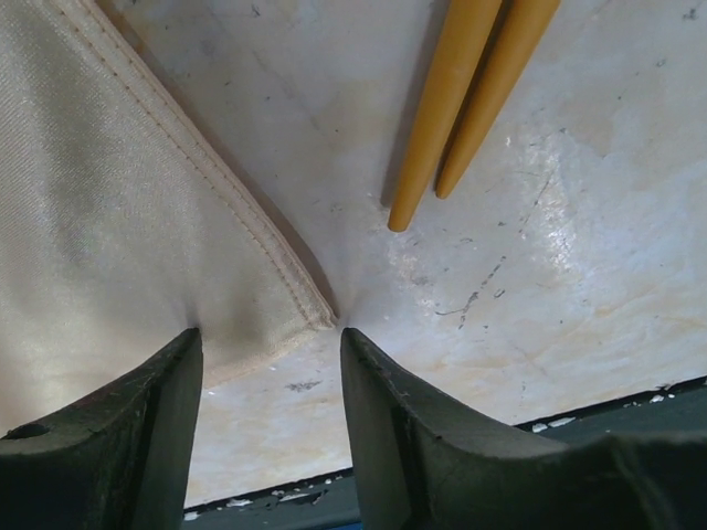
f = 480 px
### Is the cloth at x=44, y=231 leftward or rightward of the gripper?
left

